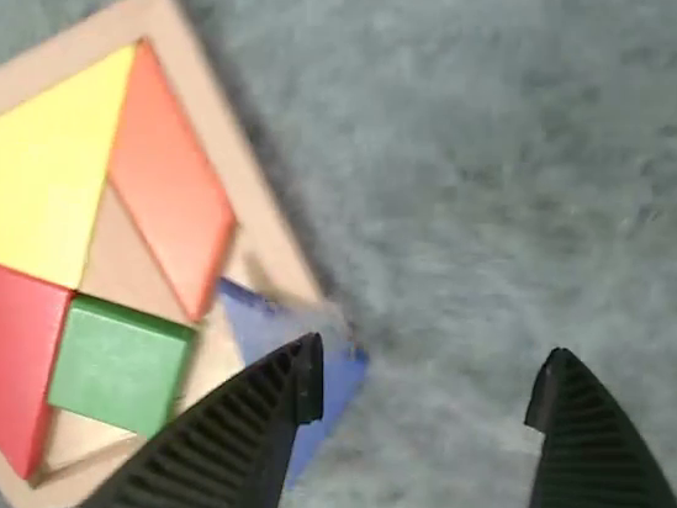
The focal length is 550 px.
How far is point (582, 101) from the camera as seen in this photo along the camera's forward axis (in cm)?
14.9

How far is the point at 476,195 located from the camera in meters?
0.157

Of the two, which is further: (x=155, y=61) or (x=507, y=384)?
(x=507, y=384)

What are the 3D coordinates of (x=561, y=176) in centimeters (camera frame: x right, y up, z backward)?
(6.2, 2.2, -15.4)

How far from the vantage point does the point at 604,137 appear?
0.151m

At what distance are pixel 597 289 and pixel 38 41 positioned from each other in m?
0.171

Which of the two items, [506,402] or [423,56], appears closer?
[423,56]

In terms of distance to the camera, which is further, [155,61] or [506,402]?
[506,402]

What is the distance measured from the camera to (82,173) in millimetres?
153

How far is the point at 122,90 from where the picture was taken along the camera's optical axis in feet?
0.482

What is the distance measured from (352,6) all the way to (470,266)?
0.257ft

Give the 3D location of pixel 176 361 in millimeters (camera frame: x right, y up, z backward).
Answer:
(-47, -32, -165)

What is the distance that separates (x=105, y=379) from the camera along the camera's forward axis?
16.7 centimetres

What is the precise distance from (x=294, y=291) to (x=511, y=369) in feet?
0.234

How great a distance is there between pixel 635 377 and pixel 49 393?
178 mm

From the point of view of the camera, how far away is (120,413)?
6.69 inches

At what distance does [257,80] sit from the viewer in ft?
0.502

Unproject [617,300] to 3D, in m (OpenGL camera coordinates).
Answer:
(0.082, -0.014, -0.162)

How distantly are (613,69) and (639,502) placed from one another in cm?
11.2

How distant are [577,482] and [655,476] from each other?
13mm

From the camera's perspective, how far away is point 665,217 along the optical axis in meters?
0.155
